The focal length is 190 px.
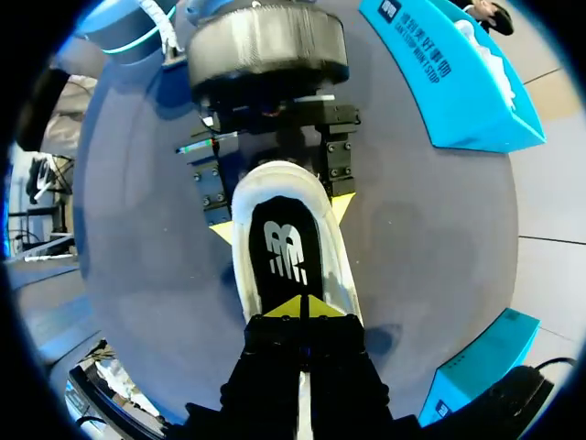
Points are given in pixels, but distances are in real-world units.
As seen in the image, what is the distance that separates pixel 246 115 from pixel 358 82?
19.1cm

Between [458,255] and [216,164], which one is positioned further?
[458,255]

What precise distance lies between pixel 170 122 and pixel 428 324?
465 millimetres

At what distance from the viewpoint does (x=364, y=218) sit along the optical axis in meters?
0.207

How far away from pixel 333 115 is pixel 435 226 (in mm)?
203

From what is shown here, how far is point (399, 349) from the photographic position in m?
0.221

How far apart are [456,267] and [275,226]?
274 mm

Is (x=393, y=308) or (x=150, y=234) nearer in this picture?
(x=150, y=234)

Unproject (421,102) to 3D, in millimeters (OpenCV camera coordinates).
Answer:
(169, -180, 200)

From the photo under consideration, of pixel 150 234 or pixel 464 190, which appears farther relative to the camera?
pixel 464 190

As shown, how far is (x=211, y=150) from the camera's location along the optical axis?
112 millimetres

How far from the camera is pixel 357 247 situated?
0.207 metres

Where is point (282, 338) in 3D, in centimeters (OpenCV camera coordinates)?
(-1.0, 4.9, 7.3)

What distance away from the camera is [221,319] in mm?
194

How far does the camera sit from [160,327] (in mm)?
185

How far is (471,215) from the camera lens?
0.226 meters

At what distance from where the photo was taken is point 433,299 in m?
0.223

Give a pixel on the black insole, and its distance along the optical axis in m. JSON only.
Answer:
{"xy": [285, 247], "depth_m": 0.160}
